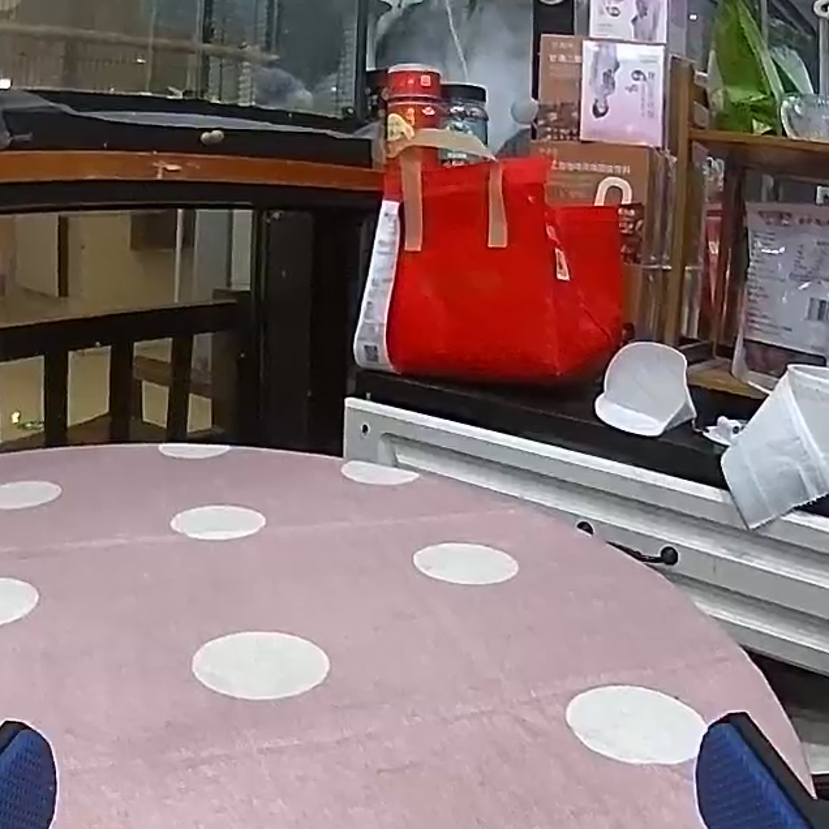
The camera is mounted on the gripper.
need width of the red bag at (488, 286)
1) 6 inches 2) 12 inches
2
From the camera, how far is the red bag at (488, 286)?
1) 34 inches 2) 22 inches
1
